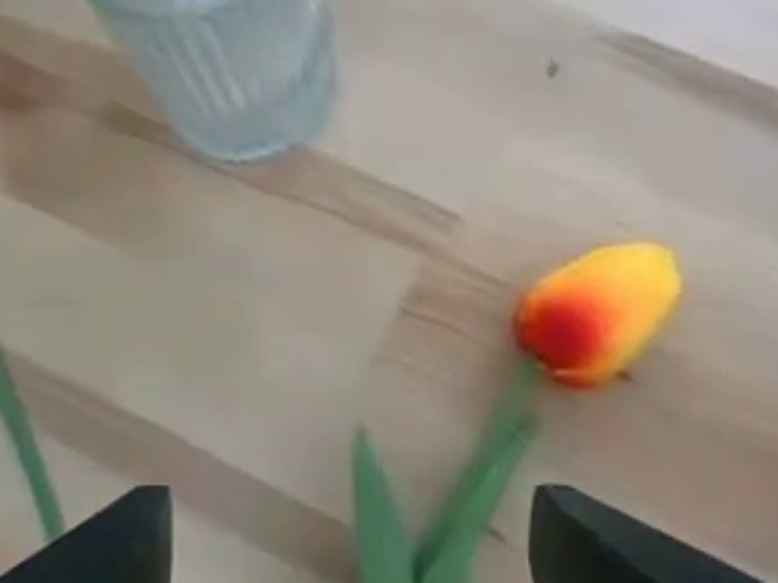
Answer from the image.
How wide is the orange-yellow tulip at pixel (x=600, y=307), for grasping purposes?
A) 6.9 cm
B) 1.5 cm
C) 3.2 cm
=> C
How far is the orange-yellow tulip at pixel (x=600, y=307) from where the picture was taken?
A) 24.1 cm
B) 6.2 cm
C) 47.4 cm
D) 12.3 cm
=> A
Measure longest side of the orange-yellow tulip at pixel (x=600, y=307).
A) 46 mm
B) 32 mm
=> A
